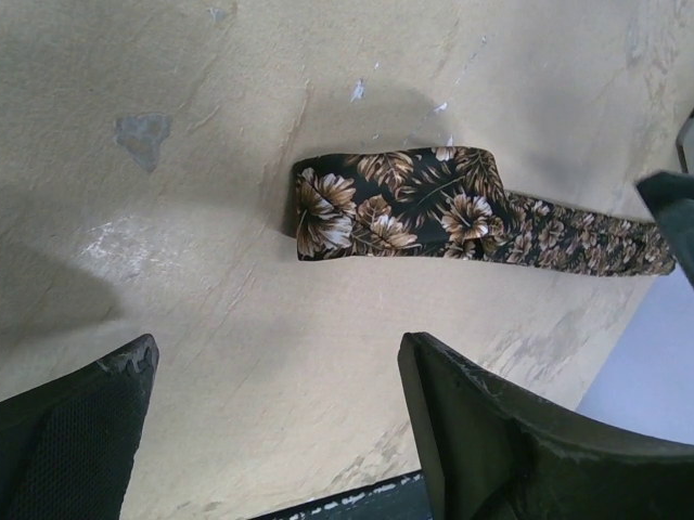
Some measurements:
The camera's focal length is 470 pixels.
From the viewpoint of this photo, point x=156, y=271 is 15.3 centimeters away.
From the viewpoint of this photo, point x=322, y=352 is 23.6 centimeters away.
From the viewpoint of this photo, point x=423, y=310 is 28.7 centimeters away.
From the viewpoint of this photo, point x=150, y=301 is 15.6 centimeters away.
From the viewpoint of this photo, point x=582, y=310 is 52.2 centimeters away.
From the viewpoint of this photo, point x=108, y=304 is 14.6 centimeters away.
